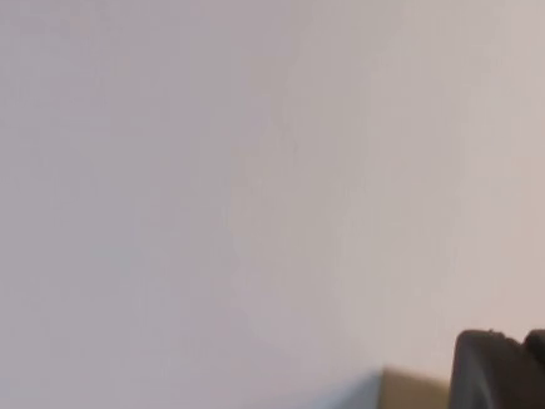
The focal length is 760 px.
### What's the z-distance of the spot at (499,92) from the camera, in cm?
70.1cm

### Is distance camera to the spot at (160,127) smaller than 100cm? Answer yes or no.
yes

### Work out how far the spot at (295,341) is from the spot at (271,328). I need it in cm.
2.4cm

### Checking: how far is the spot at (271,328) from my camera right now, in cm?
66.4cm

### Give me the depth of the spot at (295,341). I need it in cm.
66.6cm

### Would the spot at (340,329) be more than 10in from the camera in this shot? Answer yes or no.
yes

